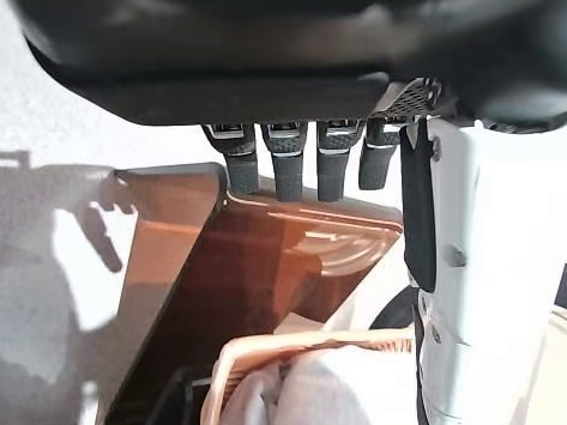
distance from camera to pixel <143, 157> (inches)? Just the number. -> 24.5
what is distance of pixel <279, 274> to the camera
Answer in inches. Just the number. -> 17.9
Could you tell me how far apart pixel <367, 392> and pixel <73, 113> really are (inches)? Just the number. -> 20.9
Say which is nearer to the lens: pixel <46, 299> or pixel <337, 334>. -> pixel <337, 334>
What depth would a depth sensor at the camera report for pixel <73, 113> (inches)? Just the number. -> 22.3
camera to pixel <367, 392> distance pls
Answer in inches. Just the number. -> 11.7
